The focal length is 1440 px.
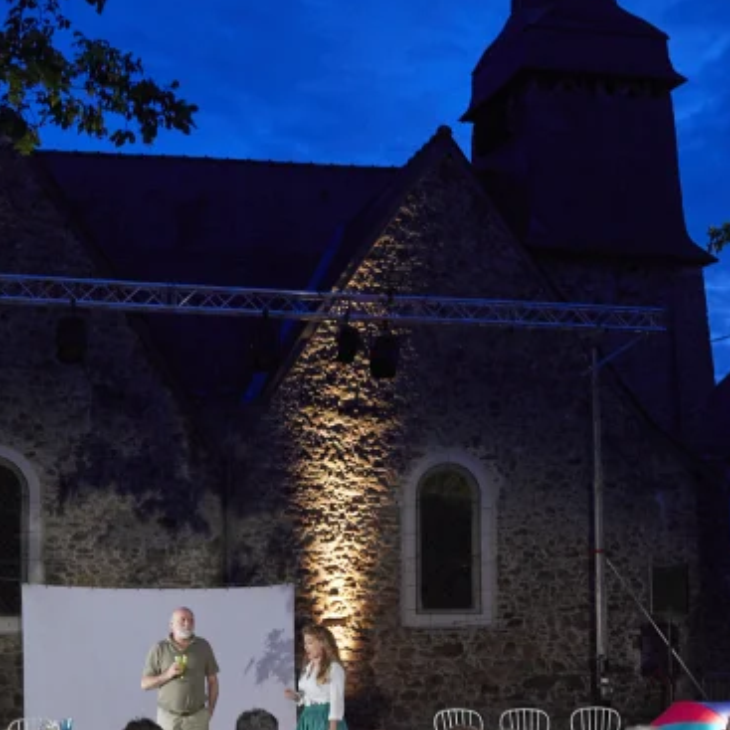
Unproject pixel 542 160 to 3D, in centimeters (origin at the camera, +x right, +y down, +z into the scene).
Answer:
(276, -319, 2260)

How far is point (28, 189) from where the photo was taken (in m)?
18.1

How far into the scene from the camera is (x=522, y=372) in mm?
19451

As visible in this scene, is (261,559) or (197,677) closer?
(197,677)

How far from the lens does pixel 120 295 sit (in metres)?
17.9

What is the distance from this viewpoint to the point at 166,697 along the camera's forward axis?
11355mm

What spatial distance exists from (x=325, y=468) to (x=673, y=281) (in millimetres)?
7041

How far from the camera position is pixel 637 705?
19024 millimetres

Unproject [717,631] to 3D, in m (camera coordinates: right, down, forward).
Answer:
(4.82, 3.65, 19.71)

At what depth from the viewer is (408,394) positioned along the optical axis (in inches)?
744

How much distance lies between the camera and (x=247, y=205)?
72.6ft

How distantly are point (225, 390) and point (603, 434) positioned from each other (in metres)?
5.18

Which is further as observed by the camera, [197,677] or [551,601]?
[551,601]

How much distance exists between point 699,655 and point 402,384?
18.0 ft

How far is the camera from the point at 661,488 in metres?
19.7

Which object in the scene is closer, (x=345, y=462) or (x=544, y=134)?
(x=345, y=462)

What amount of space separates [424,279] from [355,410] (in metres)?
2.04

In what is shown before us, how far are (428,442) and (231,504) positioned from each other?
275 centimetres

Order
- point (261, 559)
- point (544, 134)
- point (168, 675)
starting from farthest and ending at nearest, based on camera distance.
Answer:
1. point (544, 134)
2. point (261, 559)
3. point (168, 675)

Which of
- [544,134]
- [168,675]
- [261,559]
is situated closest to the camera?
[168,675]

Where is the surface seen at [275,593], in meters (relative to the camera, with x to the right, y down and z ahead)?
(-0.98, 2.52, 15.78)

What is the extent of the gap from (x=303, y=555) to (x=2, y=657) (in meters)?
3.87

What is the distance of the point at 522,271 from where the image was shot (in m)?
19.7
